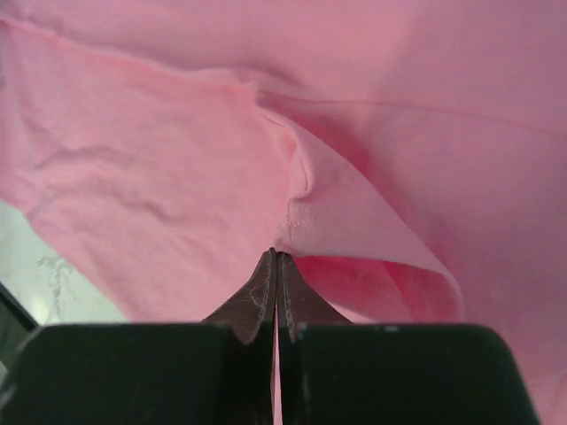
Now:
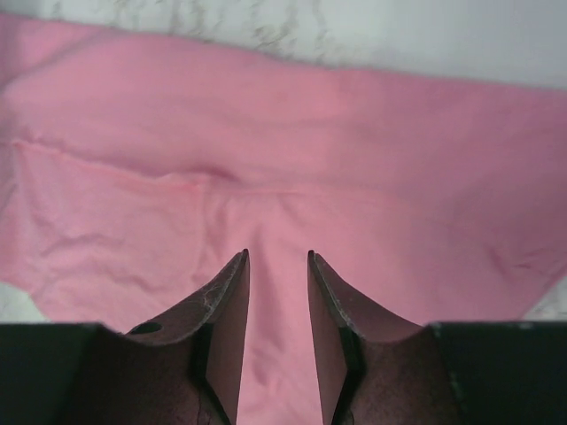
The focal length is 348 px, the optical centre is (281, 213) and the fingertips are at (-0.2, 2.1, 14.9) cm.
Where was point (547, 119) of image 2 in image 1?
out of view
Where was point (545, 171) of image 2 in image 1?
out of view
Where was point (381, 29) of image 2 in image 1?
out of view
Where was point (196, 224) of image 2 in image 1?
[234, 140]
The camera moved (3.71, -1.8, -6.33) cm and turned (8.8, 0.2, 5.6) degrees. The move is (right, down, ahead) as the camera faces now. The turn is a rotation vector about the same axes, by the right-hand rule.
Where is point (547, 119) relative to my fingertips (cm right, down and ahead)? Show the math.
In image 1: out of view, so can't triangulate
Estimated depth ≈ 16.6 cm
Right of the camera ≈ 12.9 cm
Down from the camera ≈ -4.5 cm
Offset = (right, down, depth) - fingertips = (12.9, -4.5, 16.6) - (-0.2, 2.1, 14.9) = (13.1, -6.6, 1.7) cm
Between the fingers? no
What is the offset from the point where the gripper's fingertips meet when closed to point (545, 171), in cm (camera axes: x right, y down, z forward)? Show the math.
In image 1: out of view, so can't triangulate
Estimated depth ≈ 16.9 cm
Right of the camera ≈ 13.0 cm
Down from the camera ≈ -2.1 cm
Offset = (right, down, depth) - fingertips = (13.0, -2.1, 16.9) - (-0.2, 2.1, 14.9) = (13.2, -4.2, 2.0) cm
Between the fingers? no
